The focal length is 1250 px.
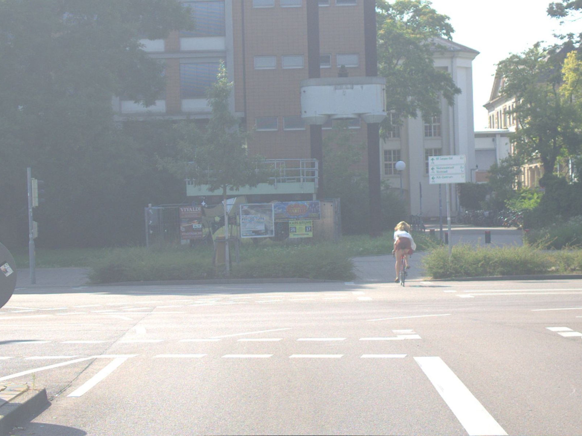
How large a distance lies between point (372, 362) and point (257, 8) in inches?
2481

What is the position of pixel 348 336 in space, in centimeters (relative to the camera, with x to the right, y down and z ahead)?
(69, 140, 1480)

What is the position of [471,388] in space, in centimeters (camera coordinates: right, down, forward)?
(147, 139, 1017)

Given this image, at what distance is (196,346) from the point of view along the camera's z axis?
1390cm

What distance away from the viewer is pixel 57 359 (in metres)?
12.9

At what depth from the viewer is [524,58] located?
238ft

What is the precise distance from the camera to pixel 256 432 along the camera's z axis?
8344 mm

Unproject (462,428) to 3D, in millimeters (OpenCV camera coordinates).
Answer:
(1167, 1420, 8470)

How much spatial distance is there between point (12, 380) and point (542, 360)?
490 centimetres

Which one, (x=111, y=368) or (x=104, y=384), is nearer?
(x=104, y=384)

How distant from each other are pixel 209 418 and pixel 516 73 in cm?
6601

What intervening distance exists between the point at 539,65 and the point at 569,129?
4397 mm

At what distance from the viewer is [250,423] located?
28.8ft

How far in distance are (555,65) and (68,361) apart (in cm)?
6308

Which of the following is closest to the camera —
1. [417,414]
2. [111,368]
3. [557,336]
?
[417,414]

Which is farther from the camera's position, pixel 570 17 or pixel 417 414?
pixel 570 17

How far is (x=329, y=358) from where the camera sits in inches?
487

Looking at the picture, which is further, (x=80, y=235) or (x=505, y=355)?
(x=80, y=235)

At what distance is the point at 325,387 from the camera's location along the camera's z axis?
10.4 metres

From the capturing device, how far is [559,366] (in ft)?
36.8

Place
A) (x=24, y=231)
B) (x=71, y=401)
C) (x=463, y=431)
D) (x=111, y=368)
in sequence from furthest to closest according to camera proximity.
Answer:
1. (x=24, y=231)
2. (x=111, y=368)
3. (x=71, y=401)
4. (x=463, y=431)

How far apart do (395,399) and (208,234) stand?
1415 inches

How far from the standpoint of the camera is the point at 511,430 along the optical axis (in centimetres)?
829
